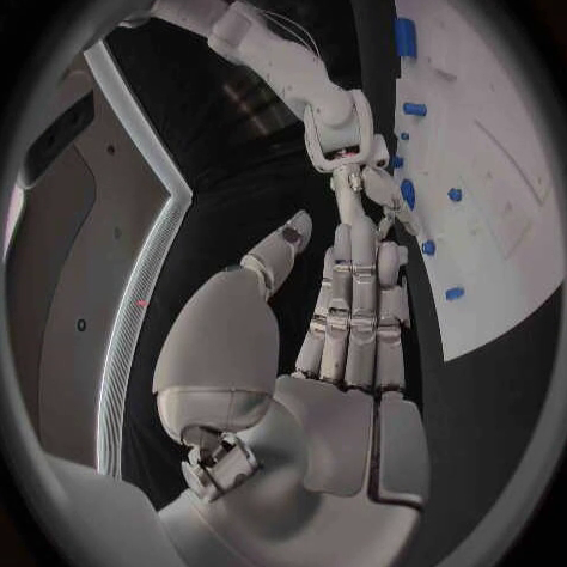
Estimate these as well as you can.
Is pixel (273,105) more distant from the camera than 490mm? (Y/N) Y
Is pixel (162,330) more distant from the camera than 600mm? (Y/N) Y
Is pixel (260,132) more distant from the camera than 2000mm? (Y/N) N
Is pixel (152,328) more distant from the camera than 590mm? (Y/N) Y
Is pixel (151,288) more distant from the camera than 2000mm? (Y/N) N
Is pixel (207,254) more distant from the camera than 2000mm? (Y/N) N
